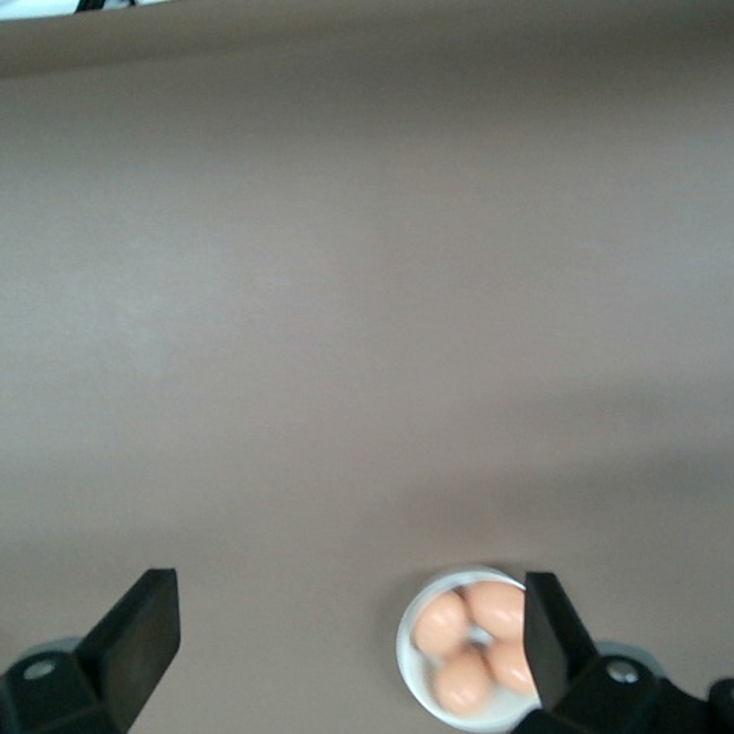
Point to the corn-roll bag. There isn't a corn-roll bag in this view.
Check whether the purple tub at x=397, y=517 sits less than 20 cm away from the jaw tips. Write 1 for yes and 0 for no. I don't see a purple tub.
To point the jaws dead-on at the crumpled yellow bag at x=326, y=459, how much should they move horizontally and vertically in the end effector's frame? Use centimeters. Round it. This image doesn't seem to have a crumpled yellow bag in it.
